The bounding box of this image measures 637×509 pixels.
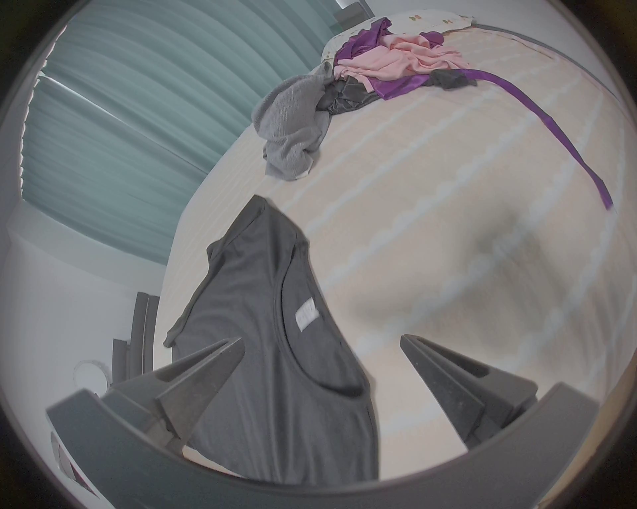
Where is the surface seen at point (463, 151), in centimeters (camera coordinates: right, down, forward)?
(16.1, -11.4, 13.7)

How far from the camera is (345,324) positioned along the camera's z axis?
15.9cm

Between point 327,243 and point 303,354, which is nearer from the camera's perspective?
point 303,354

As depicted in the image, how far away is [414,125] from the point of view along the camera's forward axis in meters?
0.185

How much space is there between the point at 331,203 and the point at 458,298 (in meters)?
0.178

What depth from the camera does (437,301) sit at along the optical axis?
0.392ft

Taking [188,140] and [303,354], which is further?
[188,140]

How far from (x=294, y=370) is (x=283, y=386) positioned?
2.8cm

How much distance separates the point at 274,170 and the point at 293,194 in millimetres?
75

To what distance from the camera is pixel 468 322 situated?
0.100 metres

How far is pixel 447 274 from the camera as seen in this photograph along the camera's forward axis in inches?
4.78

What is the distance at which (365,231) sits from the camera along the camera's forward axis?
0.180 m

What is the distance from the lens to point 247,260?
0.276 meters

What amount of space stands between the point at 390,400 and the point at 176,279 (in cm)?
80.2

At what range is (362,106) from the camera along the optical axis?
265 mm

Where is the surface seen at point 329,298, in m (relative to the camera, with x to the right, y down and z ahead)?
(0.012, 0.046, 0.178)

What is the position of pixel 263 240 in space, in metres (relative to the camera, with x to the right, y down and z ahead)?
(-0.086, -0.022, 0.263)

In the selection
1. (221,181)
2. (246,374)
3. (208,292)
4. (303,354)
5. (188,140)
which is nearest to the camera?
(303,354)

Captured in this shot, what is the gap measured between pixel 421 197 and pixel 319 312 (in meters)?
0.158

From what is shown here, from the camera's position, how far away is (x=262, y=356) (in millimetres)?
197

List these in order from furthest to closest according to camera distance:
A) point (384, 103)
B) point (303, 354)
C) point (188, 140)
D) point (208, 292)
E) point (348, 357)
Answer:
1. point (188, 140)
2. point (208, 292)
3. point (384, 103)
4. point (303, 354)
5. point (348, 357)

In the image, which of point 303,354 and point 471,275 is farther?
point 303,354

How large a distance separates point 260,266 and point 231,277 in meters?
0.090
